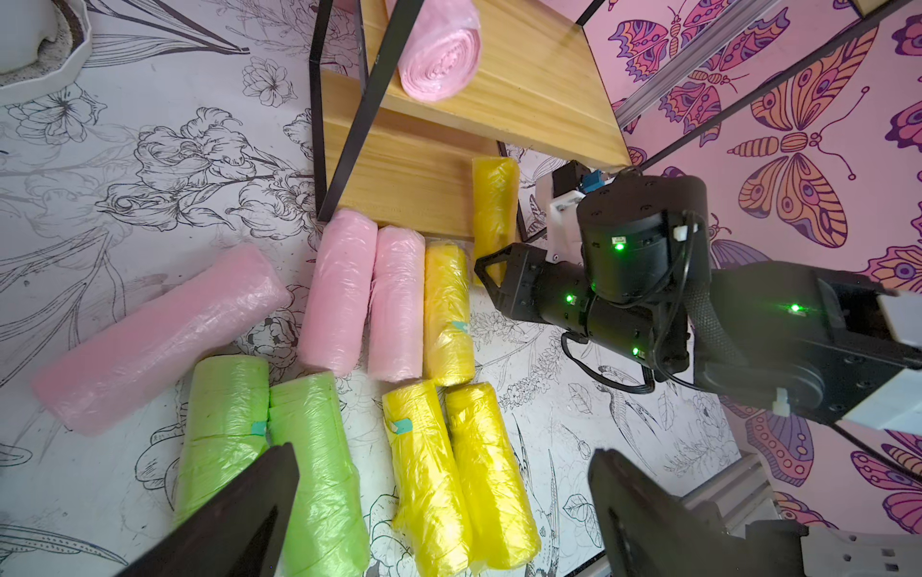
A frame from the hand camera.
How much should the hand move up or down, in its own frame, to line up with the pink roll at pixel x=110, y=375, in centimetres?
The up/down offset of the pink roll at pixel x=110, y=375 from the tool axis, in the gripper's own frame, is 4.8 centimetres down.

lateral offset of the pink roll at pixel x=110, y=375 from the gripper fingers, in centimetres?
Approximately 20.4 centimetres to the left.

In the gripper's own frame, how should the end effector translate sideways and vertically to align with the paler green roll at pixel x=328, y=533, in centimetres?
It's 7.9 centimetres to the left and 15.2 centimetres down.

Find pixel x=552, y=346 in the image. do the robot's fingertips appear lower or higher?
In the image, the robot's fingertips appear lower than pixel x=552, y=346.

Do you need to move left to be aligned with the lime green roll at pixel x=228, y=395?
Yep

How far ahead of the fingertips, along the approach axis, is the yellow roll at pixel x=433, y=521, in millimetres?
Approximately 87 millimetres.

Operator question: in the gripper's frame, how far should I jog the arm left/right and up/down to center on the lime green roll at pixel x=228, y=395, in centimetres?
The in-plane displacement from the gripper axis to the lime green roll at pixel x=228, y=395 amounts to 14.6 centimetres to the left and 7.3 centimetres down.

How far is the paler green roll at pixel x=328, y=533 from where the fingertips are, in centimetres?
Estimated at 18.2 centimetres.

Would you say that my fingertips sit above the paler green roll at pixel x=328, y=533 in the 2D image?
Yep.

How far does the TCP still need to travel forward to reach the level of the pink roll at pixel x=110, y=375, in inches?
3.5 inches or so.

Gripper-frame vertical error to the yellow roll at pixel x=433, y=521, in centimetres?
For the arm to point straight at the yellow roll at pixel x=433, y=521, its up/down shift in the end effector's frame is 18.7 centimetres down.

